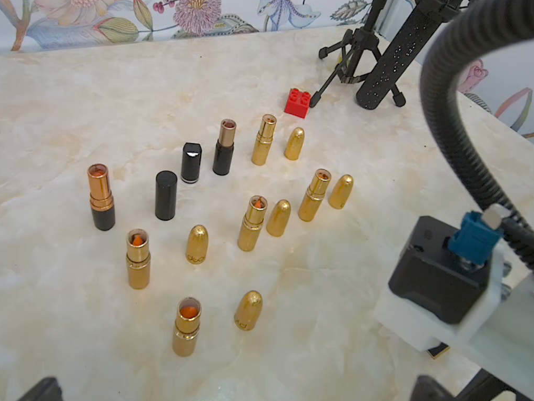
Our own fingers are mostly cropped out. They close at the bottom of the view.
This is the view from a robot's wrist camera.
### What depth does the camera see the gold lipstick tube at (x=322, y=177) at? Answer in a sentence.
As far as I can tell, the gold lipstick tube at (x=322, y=177) is 14.3in from the camera.

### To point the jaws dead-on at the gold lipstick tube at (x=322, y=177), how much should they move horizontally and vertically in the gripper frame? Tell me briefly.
Shift 3.4in right and 2.4in down.

